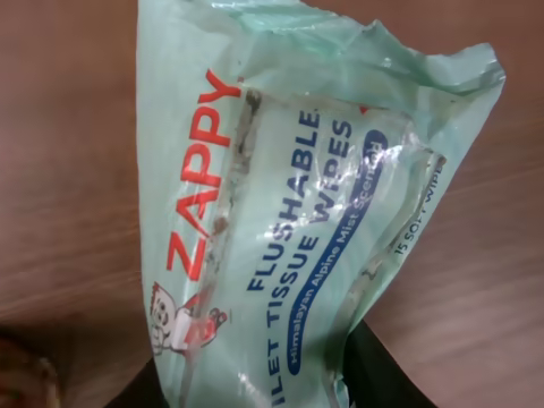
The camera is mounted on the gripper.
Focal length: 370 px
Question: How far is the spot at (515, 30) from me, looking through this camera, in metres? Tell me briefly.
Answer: I'd estimate 0.197 m.

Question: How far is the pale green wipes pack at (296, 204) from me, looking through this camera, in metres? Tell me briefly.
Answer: I'd estimate 0.061 m.

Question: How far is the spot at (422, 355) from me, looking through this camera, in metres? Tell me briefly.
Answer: I'd estimate 0.217 m.

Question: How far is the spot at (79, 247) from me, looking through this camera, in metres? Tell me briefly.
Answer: I'd estimate 0.155 m.

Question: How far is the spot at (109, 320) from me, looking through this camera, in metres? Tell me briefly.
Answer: I'd estimate 0.163 m.

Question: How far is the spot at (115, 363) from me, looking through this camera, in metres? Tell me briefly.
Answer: I'd estimate 0.167 m.

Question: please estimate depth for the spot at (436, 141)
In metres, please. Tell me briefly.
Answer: That's 0.073 m.

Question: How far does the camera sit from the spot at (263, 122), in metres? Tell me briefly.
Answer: Around 0.059 m.

